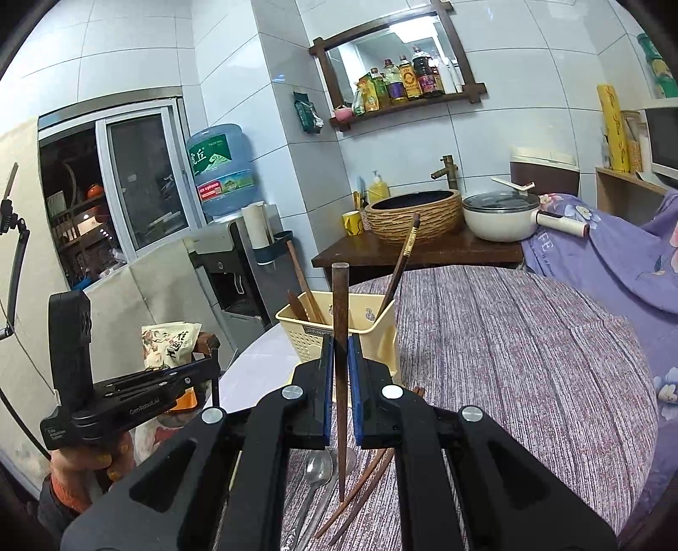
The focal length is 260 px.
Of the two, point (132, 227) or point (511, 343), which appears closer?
point (511, 343)

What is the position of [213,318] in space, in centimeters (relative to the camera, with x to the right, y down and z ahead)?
(-62.8, 22.7, 119.0)

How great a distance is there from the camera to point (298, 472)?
0.831 ft

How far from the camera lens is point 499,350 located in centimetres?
34.7

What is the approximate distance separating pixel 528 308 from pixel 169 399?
554 millimetres

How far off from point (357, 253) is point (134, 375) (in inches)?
34.30

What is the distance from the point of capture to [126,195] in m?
0.841

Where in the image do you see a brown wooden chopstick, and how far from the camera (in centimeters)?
[340,305], 11.7 centimeters

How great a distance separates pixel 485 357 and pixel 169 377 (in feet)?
1.343

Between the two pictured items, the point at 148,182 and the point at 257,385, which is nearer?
the point at 257,385

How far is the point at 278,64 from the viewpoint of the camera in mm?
862

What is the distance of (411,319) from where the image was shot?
505 millimetres

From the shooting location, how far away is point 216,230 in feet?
3.115

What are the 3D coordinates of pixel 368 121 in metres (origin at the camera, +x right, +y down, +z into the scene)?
(0.147, -0.753, 1.127)

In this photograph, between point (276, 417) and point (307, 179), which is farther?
point (307, 179)

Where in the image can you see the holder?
[369,322]

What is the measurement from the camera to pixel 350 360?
0.336 ft

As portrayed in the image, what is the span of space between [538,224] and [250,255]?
1.028 metres

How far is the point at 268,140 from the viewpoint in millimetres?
980
